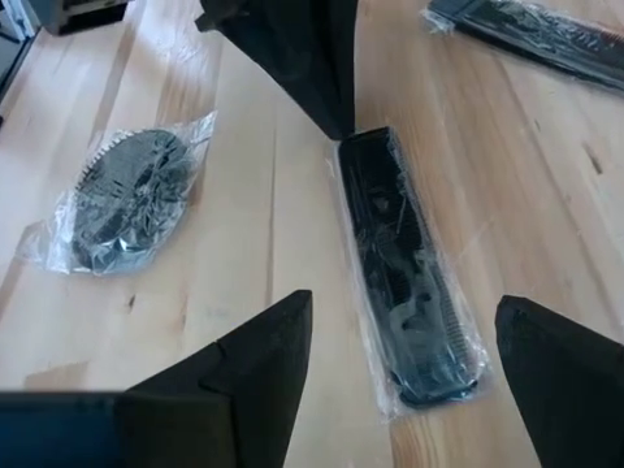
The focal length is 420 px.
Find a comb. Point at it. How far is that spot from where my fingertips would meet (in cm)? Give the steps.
Where the fingertips would meet: at (404, 306), depth ≈ 10.9 cm
Comb: at (429, 362), depth ≈ 14.4 cm
Ahead = object depth − fingertip depth = 14.4 − 10.9 = 3.5 cm
Right of the fingertips ≈ 1.2 cm
Down from the fingertips ≈ 2.5 cm
Total distance = √(ahead² + right² + down²) = √(3.5² + 1.2² + 2.5²) = 4.5 cm
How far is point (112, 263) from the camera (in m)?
0.21
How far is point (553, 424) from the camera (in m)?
0.08
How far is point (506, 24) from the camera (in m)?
0.21
